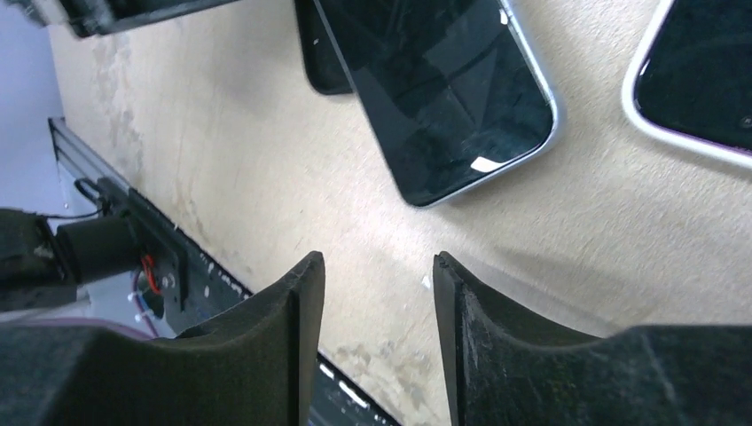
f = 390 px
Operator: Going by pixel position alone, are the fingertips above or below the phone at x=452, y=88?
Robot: Below.
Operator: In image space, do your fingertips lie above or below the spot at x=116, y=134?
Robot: Below.
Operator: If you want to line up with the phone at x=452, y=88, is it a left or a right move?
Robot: Right.
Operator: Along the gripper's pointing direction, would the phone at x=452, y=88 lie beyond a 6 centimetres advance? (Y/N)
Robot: N.
